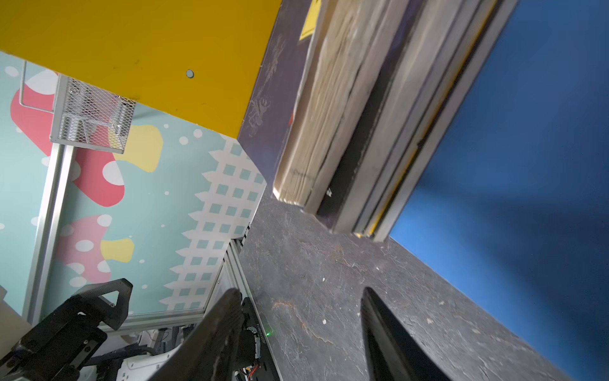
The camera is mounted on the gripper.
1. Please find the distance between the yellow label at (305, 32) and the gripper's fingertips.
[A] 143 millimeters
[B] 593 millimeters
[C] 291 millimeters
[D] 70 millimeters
A
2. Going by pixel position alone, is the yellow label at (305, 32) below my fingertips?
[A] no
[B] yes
A
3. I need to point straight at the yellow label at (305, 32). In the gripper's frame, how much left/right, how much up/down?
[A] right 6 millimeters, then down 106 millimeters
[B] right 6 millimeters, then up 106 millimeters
B
